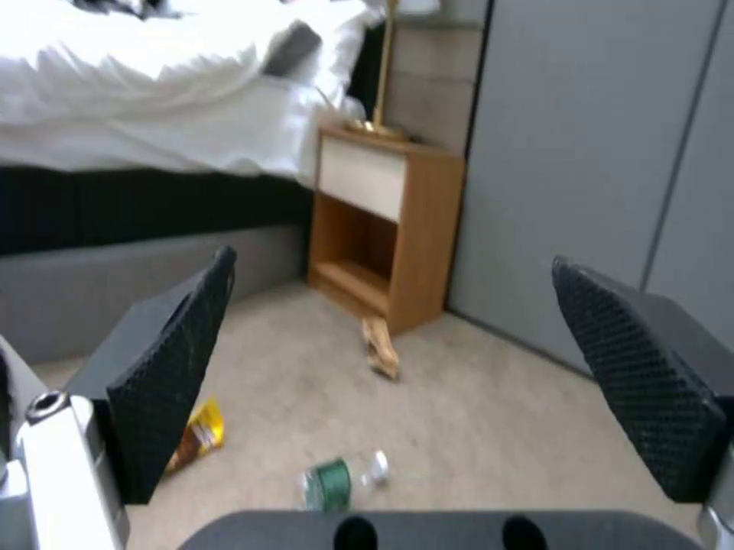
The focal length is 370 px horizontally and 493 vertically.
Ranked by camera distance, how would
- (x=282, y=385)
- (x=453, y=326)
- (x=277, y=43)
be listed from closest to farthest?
(x=282, y=385) → (x=277, y=43) → (x=453, y=326)

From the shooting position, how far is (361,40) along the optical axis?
4.327 ft

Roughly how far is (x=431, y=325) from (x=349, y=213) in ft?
1.46

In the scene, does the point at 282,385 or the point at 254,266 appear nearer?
the point at 282,385

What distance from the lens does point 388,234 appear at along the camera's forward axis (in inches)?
56.95

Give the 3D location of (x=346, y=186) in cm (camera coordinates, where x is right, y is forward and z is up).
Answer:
(-6.8, 117.3, 21.5)

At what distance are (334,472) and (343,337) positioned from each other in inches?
20.47

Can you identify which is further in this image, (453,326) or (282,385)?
(453,326)

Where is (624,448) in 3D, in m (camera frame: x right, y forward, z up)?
(0.605, 0.875, -0.304)

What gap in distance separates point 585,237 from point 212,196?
42.23 inches

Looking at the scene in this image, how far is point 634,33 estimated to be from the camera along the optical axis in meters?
0.98

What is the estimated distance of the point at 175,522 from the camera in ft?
1.77

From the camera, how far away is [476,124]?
123.3 cm

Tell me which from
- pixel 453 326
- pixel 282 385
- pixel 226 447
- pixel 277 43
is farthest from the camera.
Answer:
pixel 453 326

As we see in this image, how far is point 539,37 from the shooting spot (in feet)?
3.60

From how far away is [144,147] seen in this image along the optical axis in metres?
0.82

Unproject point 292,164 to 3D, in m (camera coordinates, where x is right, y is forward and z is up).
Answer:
(-0.233, 1.141, 0.259)

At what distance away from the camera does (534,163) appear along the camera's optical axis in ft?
3.77

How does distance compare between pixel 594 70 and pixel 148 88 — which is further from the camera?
pixel 594 70

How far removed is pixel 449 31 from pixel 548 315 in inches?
30.20

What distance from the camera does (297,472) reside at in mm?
656

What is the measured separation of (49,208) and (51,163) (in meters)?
0.08

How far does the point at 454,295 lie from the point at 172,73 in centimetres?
100.6
